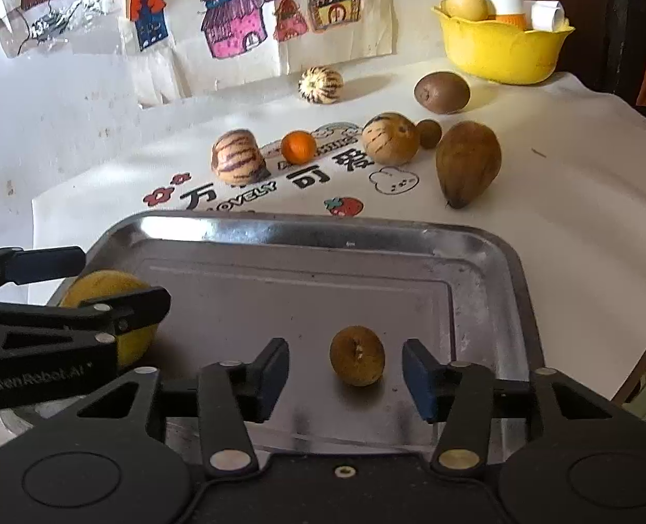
How far does the brown mango at pixel x=467, y=162 lie from the point of view of this shot (m)? Somewhere near 0.266 m.
Straight-line distance, the yellow bowl at pixel x=503, y=47 to the steel tray at pixel x=289, y=234 (m)? approx 0.380 m
What depth does the camera see the surface at x=456, y=267 at (m)? Roughly 0.242 m.
Estimate depth: the kiwi-like fruit at pixel x=441, y=92. Report lengths in m. Approximately 0.382 m.
Measure the round tan fruit at pixel x=389, y=139 to the large yellow fruit at pixel x=133, y=344, straight line. Report lengths in m. Best guess: 0.246 m.
